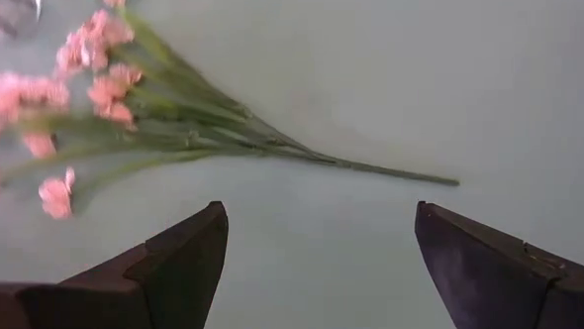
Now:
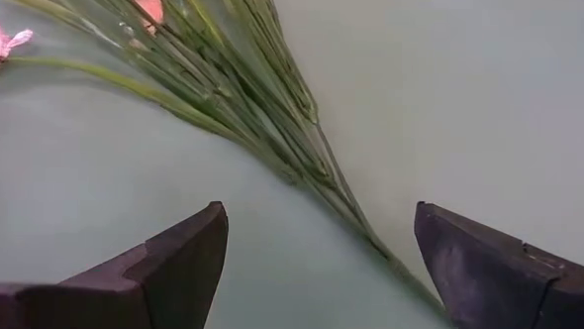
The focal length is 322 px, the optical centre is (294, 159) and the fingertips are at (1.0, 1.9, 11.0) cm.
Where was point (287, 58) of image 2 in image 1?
[216, 92]
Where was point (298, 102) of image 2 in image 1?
[236, 111]
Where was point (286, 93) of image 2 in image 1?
[227, 111]
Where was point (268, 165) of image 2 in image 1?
[243, 155]
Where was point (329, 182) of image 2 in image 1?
[280, 143]
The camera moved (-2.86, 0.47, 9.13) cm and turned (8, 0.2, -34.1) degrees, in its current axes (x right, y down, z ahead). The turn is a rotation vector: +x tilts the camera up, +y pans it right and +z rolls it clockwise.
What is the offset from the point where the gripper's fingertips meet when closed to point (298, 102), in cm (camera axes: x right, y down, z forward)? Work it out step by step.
In image 1: (236, 111)
Lens distortion: small
Corrected for the turn = (236, 111) rotated by (-8, -0.2, 34.1) degrees = (259, 130)
Parallax in x = 259 - 298 = -39 px
Pixels from centre = 259 - 294 = -35 px
Depth = (focal length * move right - pixels from centre * move ahead) / parallax = (322 * (-2.86) - (-35) * 9.13) / (-39) = (-920.92 - (-319.55)) / (-39) = -601.37 / (-39) = 15.4 cm
Right of the camera = (x - centre x) * depth / focal length = (298 - 294) * 15.4 / 322 = 0.2 cm
Down from the camera = (y - centre y) * depth / focal length = (102 - 159) * 15.4 / 322 = -2.7 cm
Offset = (right, down, depth) - fingertips = (0.2, -2.7, 15.4) - (1.0, 1.9, 11.0) = (-0.8, -4.6, 4.4) cm
Is that point where the fingertips would close? no
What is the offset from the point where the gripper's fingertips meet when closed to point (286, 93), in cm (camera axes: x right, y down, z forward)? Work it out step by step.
In image 1: (227, 111)
Lens distortion: small
Corrected for the turn = (227, 111) rotated by (-8, -0.2, 34.1) degrees = (252, 125)
Parallax in x = 252 - 286 = -34 px
Pixels from centre = 252 - 294 = -42 px
Depth = (focal length * move right - pixels from centre * move ahead) / parallax = (322 * (-2.86) - (-42) * 9.13) / (-34) = (-920.92 - (-383.46)) / (-34) = -537.46 / (-34) = 15.8 cm
Right of the camera = (x - centre x) * depth / focal length = (286 - 294) * 15.8 / 322 = -0.4 cm
Down from the camera = (y - centre y) * depth / focal length = (93 - 159) * 15.8 / 322 = -3.2 cm
Offset = (right, down, depth) - fingertips = (-0.4, -3.2, 15.8) - (1.0, 1.9, 11.0) = (-1.4, -5.1, 4.8) cm
Is that point where the fingertips would close? no
